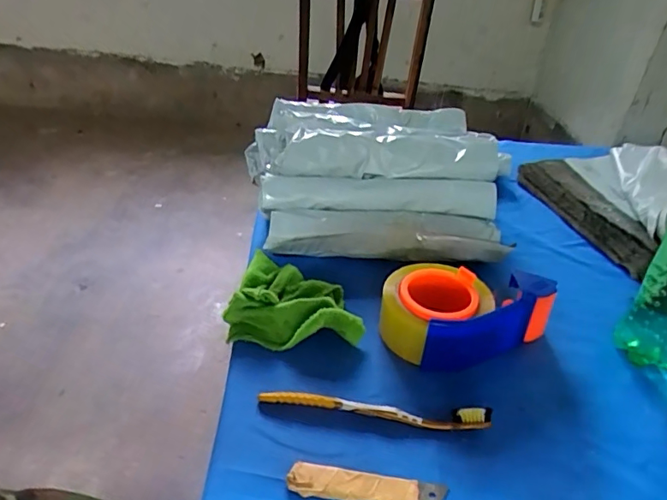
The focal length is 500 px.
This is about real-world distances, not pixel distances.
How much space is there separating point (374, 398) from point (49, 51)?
254.1 centimetres

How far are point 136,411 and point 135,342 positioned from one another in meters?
0.231

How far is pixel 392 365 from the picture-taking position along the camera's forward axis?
0.451 metres

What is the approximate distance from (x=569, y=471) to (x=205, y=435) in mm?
909

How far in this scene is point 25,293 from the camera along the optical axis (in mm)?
1430

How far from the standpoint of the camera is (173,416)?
3.794 feet

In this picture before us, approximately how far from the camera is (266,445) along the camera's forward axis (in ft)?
1.242

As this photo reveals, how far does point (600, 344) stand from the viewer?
0.486m

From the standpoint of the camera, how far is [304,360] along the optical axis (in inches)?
17.53

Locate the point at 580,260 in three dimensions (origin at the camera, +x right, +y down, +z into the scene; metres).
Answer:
(0.308, 0.013, 0.604)

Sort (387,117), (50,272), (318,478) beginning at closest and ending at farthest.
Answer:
(318,478), (387,117), (50,272)

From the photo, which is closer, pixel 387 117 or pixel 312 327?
pixel 312 327

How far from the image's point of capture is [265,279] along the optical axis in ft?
1.704

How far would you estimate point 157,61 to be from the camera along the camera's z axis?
2.386m

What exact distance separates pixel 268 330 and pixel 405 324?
0.418 ft

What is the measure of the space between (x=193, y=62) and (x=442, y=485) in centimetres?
238.9

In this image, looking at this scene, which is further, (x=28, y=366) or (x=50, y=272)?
(x=50, y=272)

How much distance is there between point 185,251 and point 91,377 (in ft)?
1.829

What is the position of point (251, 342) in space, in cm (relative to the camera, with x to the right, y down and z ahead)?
(-7.4, 8.4, 46.0)

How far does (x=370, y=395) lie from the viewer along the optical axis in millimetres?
422

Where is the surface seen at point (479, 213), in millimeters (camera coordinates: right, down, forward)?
(173, -43, 580)

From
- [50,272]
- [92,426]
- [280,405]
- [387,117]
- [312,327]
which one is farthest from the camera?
[50,272]

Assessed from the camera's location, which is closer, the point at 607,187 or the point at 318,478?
the point at 318,478
